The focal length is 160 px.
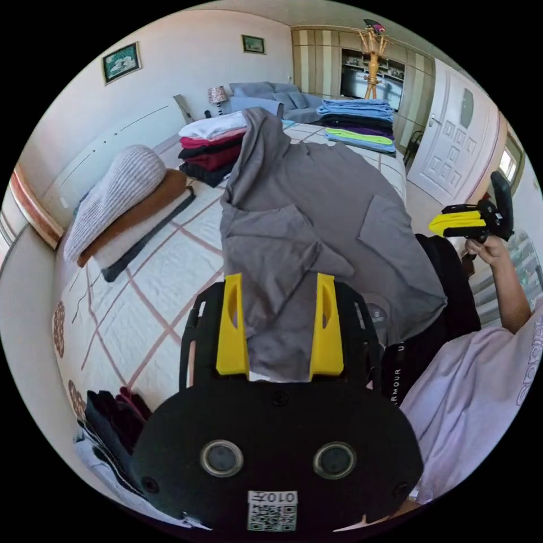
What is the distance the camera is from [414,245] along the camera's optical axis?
319 millimetres

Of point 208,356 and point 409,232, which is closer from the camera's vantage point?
point 208,356

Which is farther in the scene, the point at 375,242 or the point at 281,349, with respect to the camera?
the point at 375,242

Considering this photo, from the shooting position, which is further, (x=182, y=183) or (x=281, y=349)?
(x=182, y=183)

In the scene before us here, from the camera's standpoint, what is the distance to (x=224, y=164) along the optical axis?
1.465 ft

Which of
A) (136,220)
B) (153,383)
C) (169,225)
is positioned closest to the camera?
(153,383)

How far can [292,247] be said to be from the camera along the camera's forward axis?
0.326 metres

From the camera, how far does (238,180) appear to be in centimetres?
42.7

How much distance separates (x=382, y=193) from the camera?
1.311ft

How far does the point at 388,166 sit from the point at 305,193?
550 mm

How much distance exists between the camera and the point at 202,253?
339mm

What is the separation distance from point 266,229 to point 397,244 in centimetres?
32.9

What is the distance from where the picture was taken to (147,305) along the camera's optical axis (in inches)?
11.45

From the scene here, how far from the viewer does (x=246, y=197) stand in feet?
1.325

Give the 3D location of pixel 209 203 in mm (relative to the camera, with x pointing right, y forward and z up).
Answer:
(-189, 424, 219)

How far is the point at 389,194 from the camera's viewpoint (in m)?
0.399

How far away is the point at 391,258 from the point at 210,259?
41.1cm

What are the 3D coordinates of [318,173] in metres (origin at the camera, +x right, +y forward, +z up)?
(0.153, 0.453, 0.343)

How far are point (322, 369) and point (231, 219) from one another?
364mm

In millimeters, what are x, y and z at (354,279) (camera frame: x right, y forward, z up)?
(160, 287, -6)

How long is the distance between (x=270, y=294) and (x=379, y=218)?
1.156ft

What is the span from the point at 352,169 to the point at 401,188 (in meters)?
0.232

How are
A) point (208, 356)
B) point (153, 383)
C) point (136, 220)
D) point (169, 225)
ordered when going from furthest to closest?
1. point (169, 225)
2. point (136, 220)
3. point (153, 383)
4. point (208, 356)
